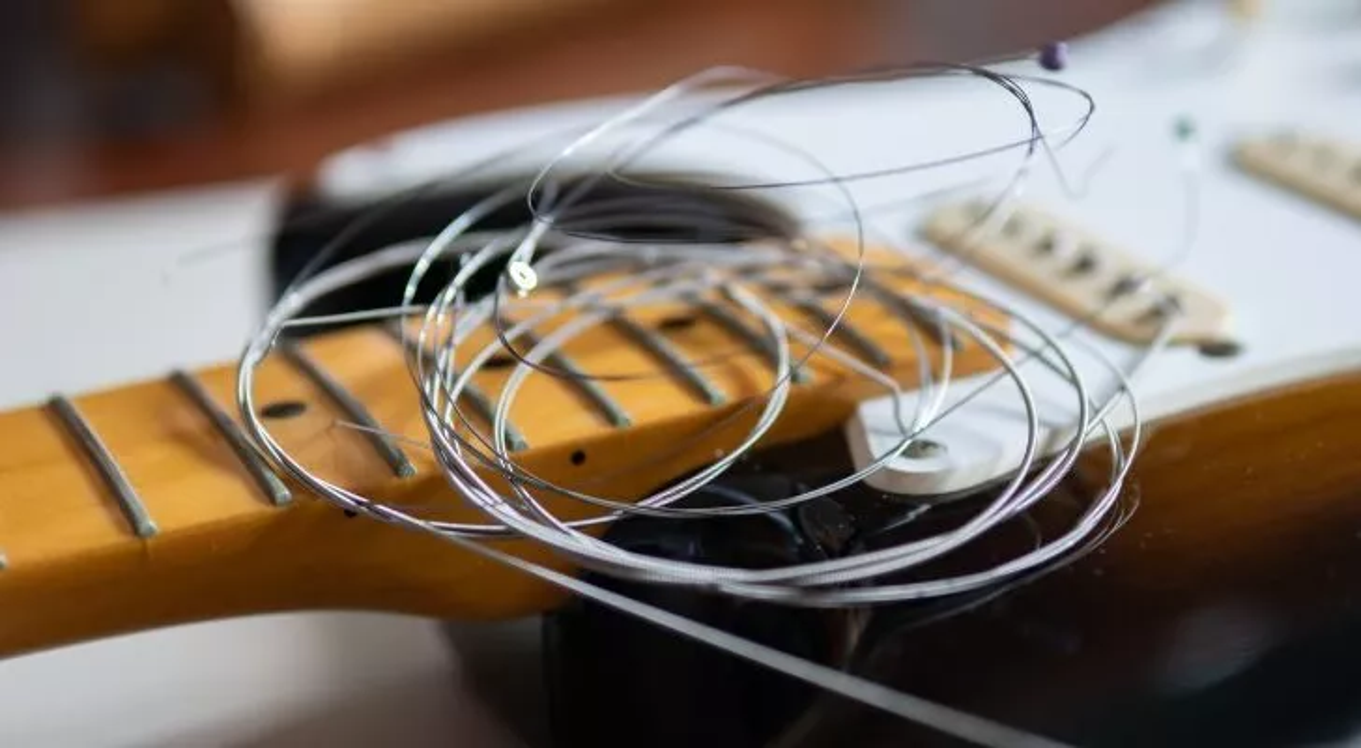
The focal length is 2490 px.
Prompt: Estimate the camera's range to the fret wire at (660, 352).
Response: It's 51.5 centimeters away.

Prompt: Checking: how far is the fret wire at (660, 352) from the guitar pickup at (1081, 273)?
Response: Roughly 11.2 centimeters in a straight line.

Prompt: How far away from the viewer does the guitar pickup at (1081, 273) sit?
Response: The camera is 56.9 centimeters from the guitar pickup at (1081, 273).

